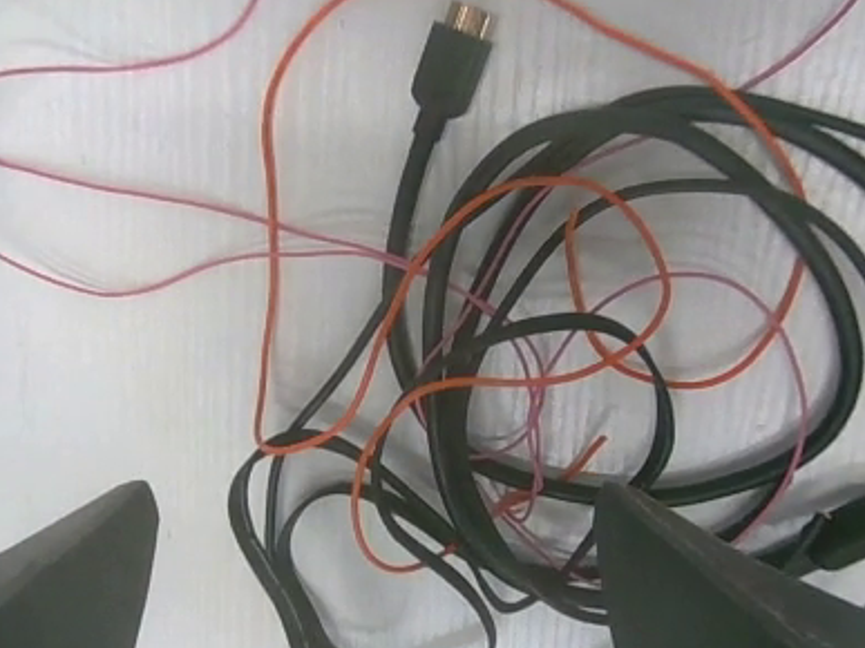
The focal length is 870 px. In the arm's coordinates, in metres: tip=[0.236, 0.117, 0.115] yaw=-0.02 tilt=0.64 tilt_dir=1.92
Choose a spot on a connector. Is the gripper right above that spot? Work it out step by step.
Connector: pixel (459, 43)
Spot straight below the gripper: (472, 356)
Gap right in the image ~ -0.006 m
Gap up in the image ~ 0.081 m
Image right, in the arm's axes = (cos(yaw), sin(yaw)) = (cos(-0.02), sin(-0.02)) = (1.000, -0.020)
Image up, in the arm's axes = (-sin(yaw), cos(yaw)) = (0.020, 1.000)
Move = gap right * image right + gap up * image up = -0.006 * (1.000, -0.020) + 0.081 * (0.020, 1.000) = (-0.004, 0.081) m
Target = tip + move = (0.236, 0.117) + (-0.004, 0.081) = (0.232, 0.198) m
Length of the move = sqrt((-0.004)**2 + 0.081**2) = 0.081 m
Lined up (within 0.02 m)? 0.081 >= 0.02, so no
